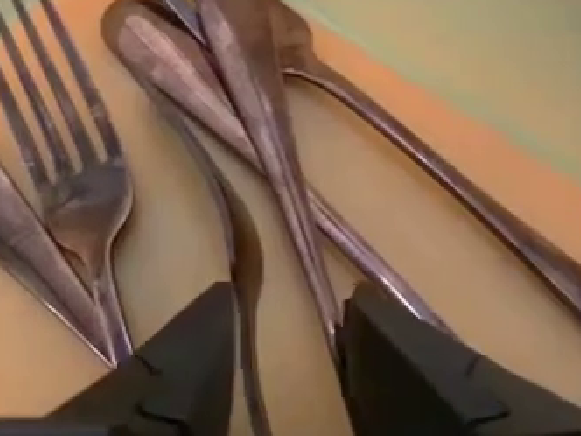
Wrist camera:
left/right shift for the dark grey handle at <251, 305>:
0.7 cm to the left
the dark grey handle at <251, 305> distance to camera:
12.9 cm
